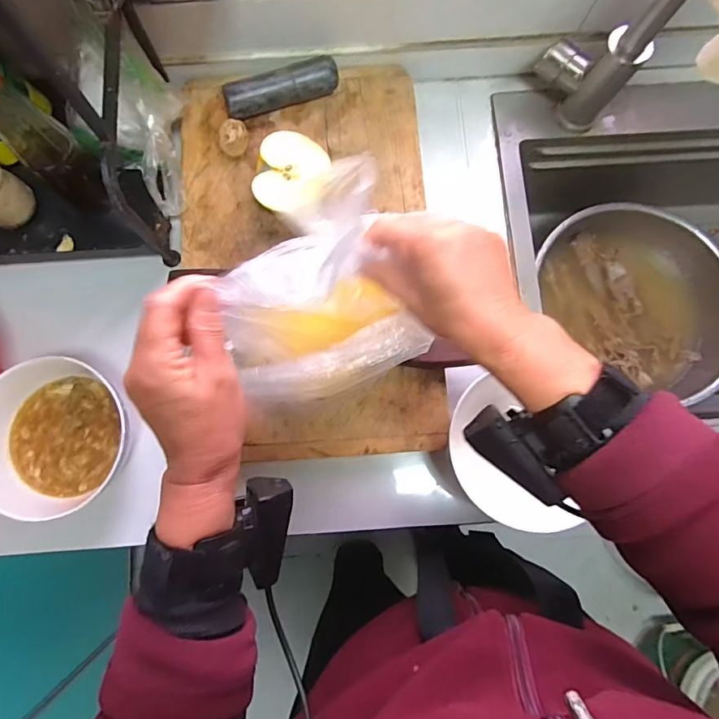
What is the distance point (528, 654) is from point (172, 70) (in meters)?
0.661

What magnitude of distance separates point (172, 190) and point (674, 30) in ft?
2.023

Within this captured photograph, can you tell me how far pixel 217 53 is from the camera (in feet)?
1.722

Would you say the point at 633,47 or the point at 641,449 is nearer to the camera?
the point at 641,449

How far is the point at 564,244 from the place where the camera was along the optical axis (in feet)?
2.351

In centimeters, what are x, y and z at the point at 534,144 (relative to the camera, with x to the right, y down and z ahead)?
(22.9, -28.5, 60.9)

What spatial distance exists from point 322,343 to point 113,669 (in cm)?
25.1

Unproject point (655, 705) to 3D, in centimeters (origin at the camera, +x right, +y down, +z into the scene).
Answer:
(13.1, 15.4, 22.1)

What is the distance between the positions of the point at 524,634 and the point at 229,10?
629 mm

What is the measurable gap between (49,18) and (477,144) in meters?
0.484

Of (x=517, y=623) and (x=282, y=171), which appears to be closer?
(x=517, y=623)

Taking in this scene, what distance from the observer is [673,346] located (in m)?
0.717

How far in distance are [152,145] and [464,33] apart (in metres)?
0.390

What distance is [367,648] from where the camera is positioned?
0.405m

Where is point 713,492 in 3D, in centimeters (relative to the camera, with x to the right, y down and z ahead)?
(17.9, 6.7, 25.0)

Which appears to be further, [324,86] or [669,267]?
[669,267]

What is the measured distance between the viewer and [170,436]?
0.861 ft

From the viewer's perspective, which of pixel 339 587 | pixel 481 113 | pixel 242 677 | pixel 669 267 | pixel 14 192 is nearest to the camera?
pixel 242 677

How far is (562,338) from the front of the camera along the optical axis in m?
0.290

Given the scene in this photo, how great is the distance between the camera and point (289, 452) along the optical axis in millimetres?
484

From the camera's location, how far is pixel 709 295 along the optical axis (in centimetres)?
69.8

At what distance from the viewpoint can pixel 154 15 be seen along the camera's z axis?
49.0 centimetres

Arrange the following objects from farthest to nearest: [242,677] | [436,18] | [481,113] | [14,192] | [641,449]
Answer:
[481,113]
[436,18]
[14,192]
[242,677]
[641,449]
